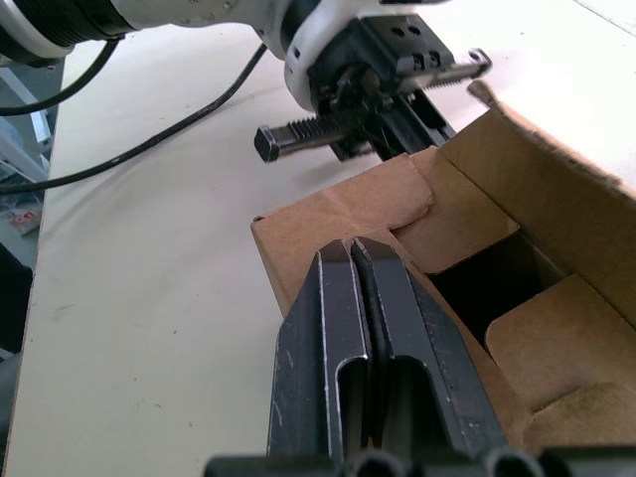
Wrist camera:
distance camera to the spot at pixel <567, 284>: 0.095 m
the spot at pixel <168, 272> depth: 0.199 m
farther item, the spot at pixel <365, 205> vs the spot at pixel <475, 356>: the spot at pixel <365, 205>
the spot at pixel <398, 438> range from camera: 0.063 m
